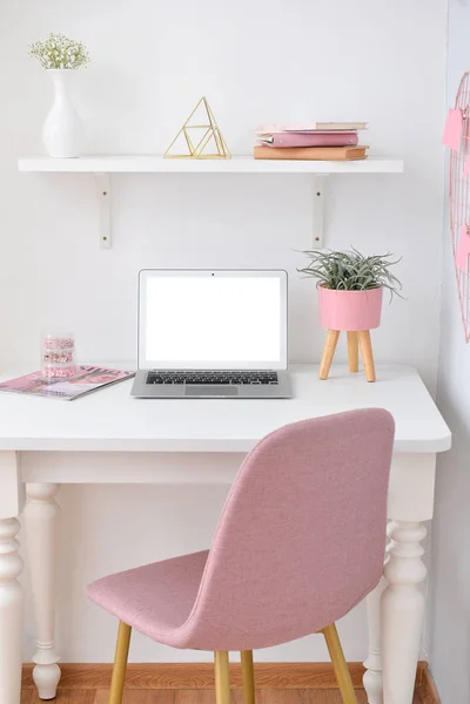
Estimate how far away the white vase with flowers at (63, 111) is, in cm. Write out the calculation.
Endpoints: (56, 33), (74, 157)
Physical span ≈ 27.6 cm
Apparent span = √((74 − 56)² + (157 − 33)²) = 125 px
Focal length ≈ 1030 px
Depth = focal length × physical span ÷ apparent span = 1030 × 27.6 ÷ 125 = 227.4 cm
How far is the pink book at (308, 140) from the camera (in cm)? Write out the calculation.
Endpoints: (258, 139), (358, 139)
Physical span ≈ 21.1 cm
Apparent span = 358 − 258 = 100 px
Depth = focal length × physical span ÷ apparent span = 1030 × 21.1 ÷ 100 = 217.3 cm
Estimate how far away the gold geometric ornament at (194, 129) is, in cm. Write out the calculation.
Endpoints: (163, 155), (231, 155)
Physical span ≈ 15.8 cm
Apparent span = 231 − 163 = 68 px
Depth = focal length × physical span ÷ apparent span = 1030 × 15.8 ÷ 68 = 239.3 cm
